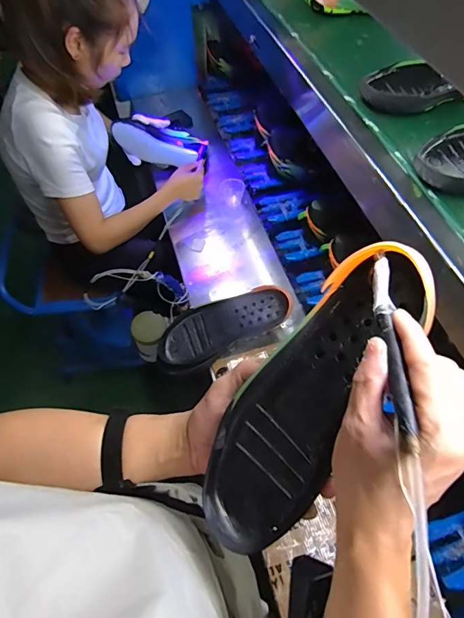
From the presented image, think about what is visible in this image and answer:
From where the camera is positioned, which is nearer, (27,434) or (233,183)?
(27,434)

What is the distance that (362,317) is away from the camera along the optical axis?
1.148ft

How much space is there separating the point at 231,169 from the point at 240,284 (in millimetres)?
536

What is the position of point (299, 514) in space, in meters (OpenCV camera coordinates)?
(0.056, 0.168, 0.331)

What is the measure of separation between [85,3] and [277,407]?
78.9cm

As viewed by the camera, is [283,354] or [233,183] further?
[233,183]

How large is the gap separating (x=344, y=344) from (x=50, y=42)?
0.81 m

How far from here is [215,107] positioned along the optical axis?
1447mm

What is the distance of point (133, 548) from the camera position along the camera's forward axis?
0.31m

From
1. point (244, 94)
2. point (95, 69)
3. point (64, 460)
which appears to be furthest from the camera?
point (244, 94)

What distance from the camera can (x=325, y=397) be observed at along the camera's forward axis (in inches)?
13.80

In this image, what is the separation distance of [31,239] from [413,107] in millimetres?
1576

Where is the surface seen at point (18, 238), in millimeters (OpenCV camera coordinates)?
(-910, -301, 1701)

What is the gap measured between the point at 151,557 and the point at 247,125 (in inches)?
52.69

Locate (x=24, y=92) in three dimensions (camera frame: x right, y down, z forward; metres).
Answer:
(-0.420, -0.440, 0.801)

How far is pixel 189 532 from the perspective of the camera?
392 millimetres

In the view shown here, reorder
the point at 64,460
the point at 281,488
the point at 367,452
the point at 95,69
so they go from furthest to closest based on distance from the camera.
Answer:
the point at 95,69 → the point at 64,460 → the point at 281,488 → the point at 367,452

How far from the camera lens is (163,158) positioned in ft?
3.65

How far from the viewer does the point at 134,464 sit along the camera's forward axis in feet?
1.33

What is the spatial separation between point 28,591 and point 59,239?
101.6cm

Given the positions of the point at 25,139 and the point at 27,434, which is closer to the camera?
the point at 27,434

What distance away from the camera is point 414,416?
0.788 ft

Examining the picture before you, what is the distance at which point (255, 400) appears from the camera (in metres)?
0.37
